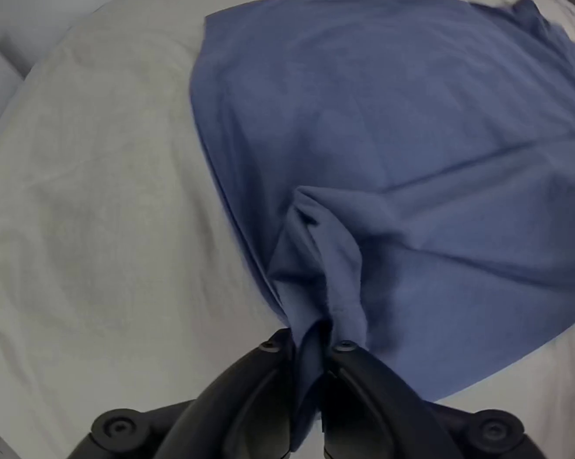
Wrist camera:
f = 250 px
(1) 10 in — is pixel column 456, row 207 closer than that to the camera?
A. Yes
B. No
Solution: A. Yes
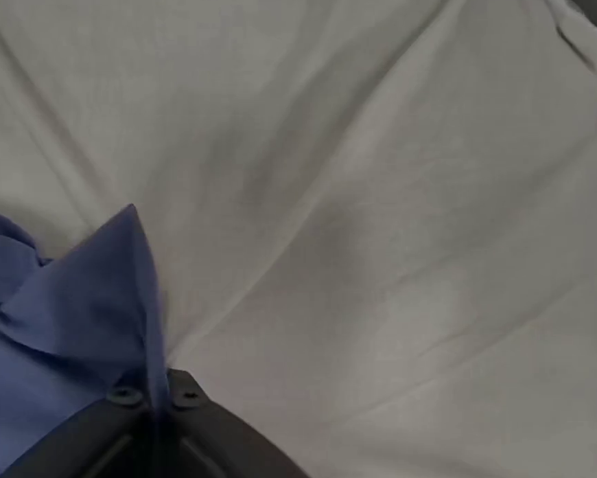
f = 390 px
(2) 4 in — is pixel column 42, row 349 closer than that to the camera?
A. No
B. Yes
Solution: A. No
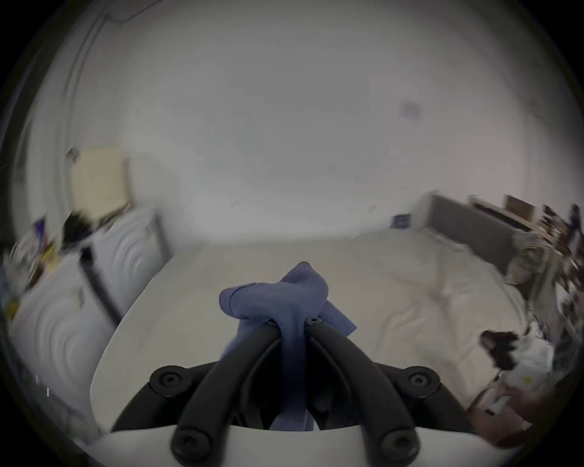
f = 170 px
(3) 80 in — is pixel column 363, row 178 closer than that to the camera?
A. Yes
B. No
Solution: A. Yes
